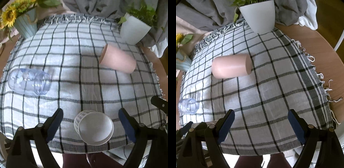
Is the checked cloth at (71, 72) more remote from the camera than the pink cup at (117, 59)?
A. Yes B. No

A. Yes

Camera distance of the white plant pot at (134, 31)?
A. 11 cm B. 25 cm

B. 25 cm

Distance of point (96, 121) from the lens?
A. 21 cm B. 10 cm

B. 10 cm

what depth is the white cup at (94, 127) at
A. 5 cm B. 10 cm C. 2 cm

B. 10 cm

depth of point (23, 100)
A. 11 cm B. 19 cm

B. 19 cm

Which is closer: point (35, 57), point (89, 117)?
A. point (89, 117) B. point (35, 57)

A. point (89, 117)

